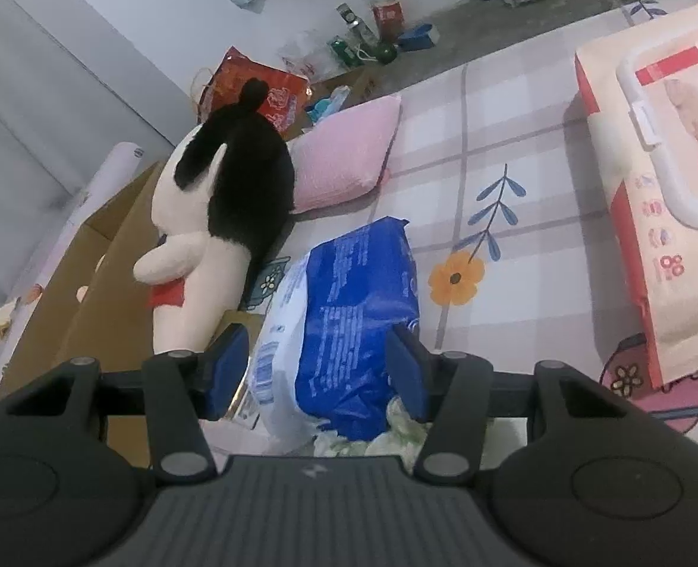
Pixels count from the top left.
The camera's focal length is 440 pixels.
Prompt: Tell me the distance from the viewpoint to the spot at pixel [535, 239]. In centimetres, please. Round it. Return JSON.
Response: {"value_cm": 23}

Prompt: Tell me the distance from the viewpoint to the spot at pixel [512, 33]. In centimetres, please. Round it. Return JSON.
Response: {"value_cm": 107}

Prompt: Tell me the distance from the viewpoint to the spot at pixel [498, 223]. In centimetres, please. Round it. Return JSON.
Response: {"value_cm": 25}

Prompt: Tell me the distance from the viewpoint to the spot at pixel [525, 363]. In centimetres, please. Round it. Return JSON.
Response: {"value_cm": 20}

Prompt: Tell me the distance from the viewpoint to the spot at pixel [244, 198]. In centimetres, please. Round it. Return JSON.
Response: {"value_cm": 32}

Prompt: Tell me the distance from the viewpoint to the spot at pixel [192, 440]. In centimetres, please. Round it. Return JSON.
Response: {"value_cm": 6}

